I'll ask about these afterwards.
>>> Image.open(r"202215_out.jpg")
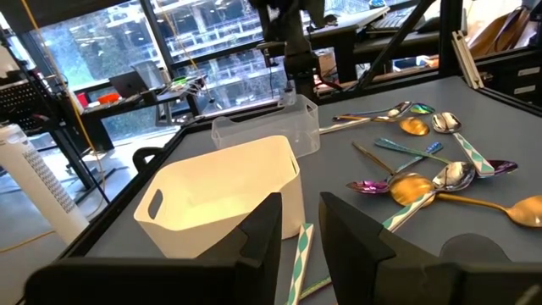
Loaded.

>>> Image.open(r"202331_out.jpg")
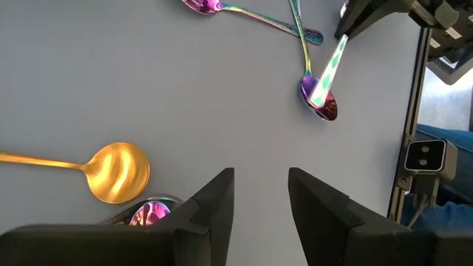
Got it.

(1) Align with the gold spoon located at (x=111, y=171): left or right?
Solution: left
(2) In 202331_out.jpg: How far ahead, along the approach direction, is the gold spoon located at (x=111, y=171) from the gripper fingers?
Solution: 0.072 meters
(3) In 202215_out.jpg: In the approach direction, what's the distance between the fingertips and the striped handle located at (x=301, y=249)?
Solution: 0.146 meters
